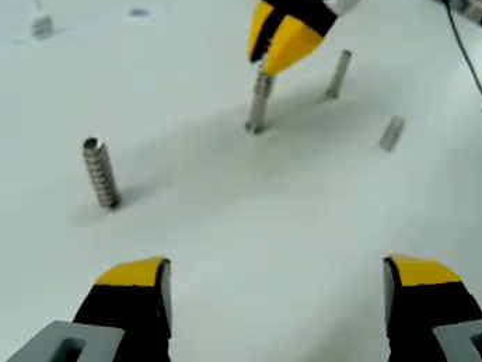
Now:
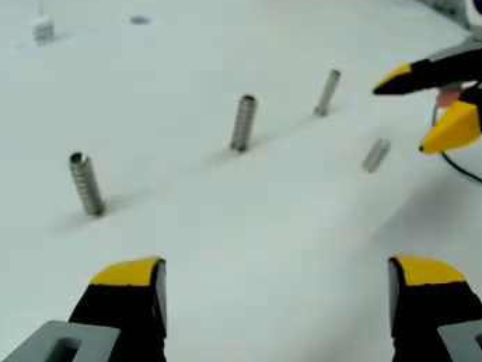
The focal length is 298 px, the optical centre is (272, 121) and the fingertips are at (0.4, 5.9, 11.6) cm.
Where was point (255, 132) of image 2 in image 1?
[269, 115]
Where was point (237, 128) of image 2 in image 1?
[252, 109]
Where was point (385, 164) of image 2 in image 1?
[401, 142]
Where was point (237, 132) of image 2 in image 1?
[252, 114]
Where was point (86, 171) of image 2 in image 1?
[101, 159]
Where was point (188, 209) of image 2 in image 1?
[206, 196]
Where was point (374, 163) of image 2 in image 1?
[391, 141]
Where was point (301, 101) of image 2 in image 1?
[313, 83]
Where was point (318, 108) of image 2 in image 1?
[330, 90]
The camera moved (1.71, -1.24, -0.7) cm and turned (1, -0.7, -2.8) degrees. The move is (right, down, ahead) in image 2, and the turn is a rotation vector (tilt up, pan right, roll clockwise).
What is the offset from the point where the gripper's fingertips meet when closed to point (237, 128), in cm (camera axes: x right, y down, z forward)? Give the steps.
Same point in image 1: (252, 109)
Lens distortion: small
Corrected for the turn = (252, 109) rotated by (-1, 0.7, 2.8) degrees = (256, 113)
Shift in x = 256 − 237 = 19 px
Pixels from centre = 256 − 272 = -16 px
Depth = (focal length × move right − pixels from centre × move ahead) ÷ shift = (298 × 1.71 − (-16) × (-0.7)) ÷ 19 = (509.58 − 11.2) ÷ 19 = 498.38 ÷ 19 = 26.2 cm
Right of the camera = (x − centre x) × depth ÷ focal length = (237 − 272) × 26.2 ÷ 298 = -3.1 cm
Down from the camera = (y − centre y) × depth ÷ focal length = (128 − 121) × 26.2 ÷ 298 = 0.6 cm
From the fingertips = (right, down, depth) − fingertips = (-3.1, 0.6, 26.2) − (0.4, 5.9, 11.6) = (-3.5, -5.3, 14.6) cm
Would the fingertips close on that exact spot? no
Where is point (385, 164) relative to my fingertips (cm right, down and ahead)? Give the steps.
Same point in image 1: (401, 142)
Lens distortion: too large to triangulate
Estimated depth ≈ 30.6 cm
Right of the camera ≈ 12.3 cm
Down from the camera ≈ 4.7 cm
From the fingertips = (right, down, depth) − fingertips = (12.3, 4.7, 30.6) − (0.4, 5.9, 11.6) = (11.9, -1.2, 19.0) cm
Would the fingertips close on that exact spot? no
